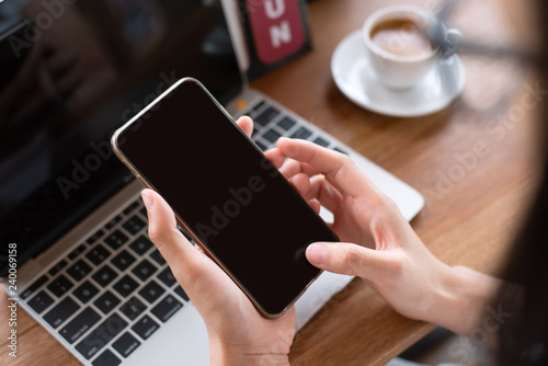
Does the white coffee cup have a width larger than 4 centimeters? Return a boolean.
True
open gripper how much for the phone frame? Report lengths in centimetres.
7.4
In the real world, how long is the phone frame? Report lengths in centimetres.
17.1
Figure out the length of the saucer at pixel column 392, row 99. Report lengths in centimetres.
11.8
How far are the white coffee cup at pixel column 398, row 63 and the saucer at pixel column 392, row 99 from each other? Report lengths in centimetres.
4.4
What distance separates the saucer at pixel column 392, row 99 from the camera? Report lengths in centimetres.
78.3
